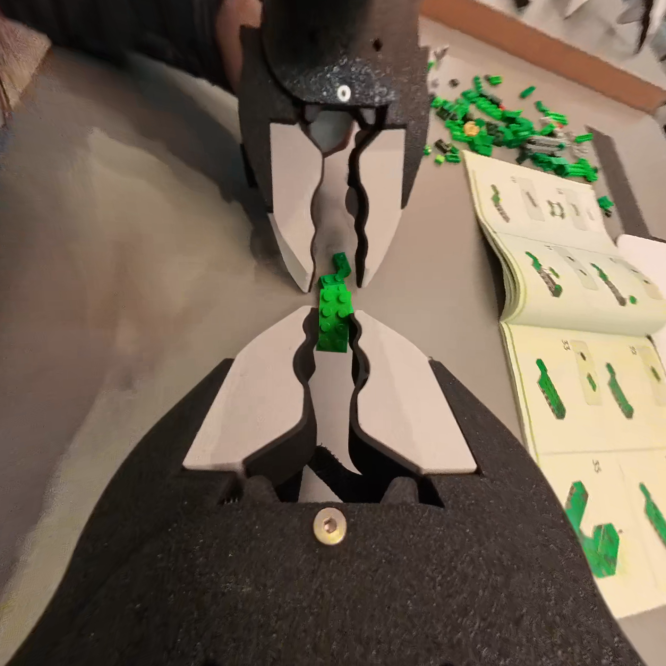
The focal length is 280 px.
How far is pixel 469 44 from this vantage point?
1.219 feet

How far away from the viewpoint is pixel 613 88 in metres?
0.429

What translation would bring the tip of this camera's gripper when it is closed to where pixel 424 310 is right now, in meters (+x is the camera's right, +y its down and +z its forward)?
(0.071, -0.008, 0.074)

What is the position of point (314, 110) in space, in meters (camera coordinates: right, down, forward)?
(-0.009, -0.109, 0.137)

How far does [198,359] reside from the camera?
16.3 cm

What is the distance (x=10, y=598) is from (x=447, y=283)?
0.977 feet

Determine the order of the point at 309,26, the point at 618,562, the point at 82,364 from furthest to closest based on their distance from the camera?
1. the point at 618,562
2. the point at 82,364
3. the point at 309,26

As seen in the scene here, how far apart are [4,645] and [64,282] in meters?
0.161

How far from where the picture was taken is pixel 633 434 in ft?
0.760

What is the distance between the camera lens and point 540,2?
40.6 centimetres

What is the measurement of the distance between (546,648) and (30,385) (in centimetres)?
20.6

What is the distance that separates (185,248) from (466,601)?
205mm

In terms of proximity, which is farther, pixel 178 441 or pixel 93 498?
pixel 93 498

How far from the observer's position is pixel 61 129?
0.184 metres

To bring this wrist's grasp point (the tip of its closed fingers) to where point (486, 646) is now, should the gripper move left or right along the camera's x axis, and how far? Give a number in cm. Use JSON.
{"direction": "right", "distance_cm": 2.0}

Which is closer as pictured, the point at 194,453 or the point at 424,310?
the point at 194,453

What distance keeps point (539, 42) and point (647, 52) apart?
0.265 m

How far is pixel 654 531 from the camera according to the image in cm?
20.8

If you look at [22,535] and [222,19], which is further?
[222,19]

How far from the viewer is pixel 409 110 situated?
0.475 feet

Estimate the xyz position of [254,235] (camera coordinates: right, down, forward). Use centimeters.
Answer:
(-5.6, -6.9, 19.8)

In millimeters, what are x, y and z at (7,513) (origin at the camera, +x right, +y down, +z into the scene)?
(-143, 79, 123)

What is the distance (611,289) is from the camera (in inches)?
9.72

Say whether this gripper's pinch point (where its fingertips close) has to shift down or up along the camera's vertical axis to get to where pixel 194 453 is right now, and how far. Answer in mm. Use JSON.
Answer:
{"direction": "down", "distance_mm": 37}

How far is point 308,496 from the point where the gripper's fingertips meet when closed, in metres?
0.103

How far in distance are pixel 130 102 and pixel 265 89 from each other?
0.152m

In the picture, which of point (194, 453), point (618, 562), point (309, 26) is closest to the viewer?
point (194, 453)
